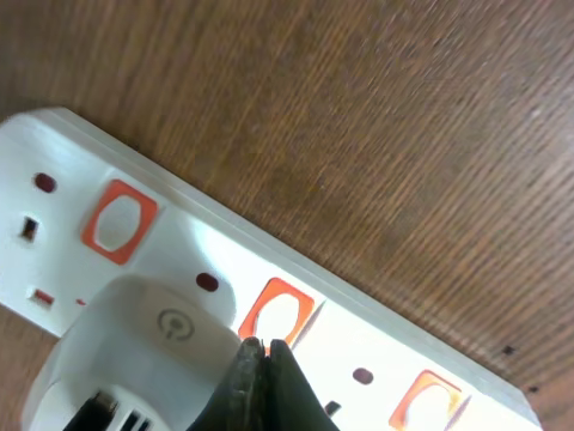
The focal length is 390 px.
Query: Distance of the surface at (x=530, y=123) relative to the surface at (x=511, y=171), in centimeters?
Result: Around 1.4 cm.
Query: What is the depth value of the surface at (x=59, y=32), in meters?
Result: The depth is 0.118 m.
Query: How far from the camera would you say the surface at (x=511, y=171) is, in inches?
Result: Looks like 4.6 in.
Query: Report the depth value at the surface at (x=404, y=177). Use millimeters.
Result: About 121 mm.
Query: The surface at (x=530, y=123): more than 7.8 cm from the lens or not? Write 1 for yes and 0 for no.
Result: 1
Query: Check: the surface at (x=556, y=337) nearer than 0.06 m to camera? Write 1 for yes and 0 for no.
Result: 0
